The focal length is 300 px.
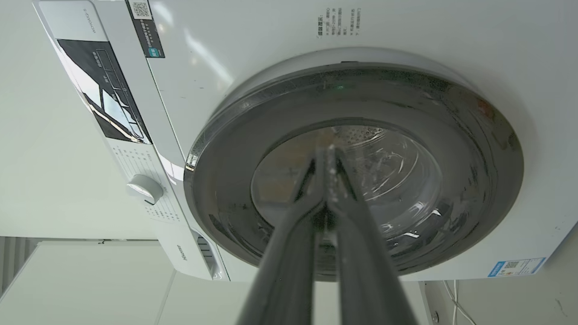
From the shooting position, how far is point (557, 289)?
2.028 feet

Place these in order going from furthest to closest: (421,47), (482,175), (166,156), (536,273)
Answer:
(536,273) → (166,156) → (482,175) → (421,47)

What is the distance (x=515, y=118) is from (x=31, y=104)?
4.988ft

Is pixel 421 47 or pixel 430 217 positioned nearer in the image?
pixel 421 47

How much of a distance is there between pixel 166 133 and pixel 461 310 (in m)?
1.260

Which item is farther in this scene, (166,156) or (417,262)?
(417,262)

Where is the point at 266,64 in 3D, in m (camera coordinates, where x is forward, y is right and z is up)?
(0.345, -0.027, 0.116)

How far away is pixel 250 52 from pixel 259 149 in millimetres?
124

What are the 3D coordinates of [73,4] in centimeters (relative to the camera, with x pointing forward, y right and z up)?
(35.4, -25.4, 18.6)

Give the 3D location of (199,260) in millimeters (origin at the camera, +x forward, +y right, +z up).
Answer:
(671, -190, -205)

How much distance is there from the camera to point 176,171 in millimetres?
497

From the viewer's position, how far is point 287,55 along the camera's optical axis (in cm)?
33.7

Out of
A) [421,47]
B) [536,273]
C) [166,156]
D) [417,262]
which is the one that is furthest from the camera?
[536,273]

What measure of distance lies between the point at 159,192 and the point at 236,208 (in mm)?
149

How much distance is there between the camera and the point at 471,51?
316mm

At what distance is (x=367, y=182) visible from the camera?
0.536m

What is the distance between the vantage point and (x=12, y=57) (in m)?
1.034

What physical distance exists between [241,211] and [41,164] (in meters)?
1.354

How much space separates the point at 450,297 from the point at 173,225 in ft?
3.915

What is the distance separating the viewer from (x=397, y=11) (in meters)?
0.295

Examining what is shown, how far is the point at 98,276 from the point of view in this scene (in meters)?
1.683

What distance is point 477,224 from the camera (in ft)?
1.533
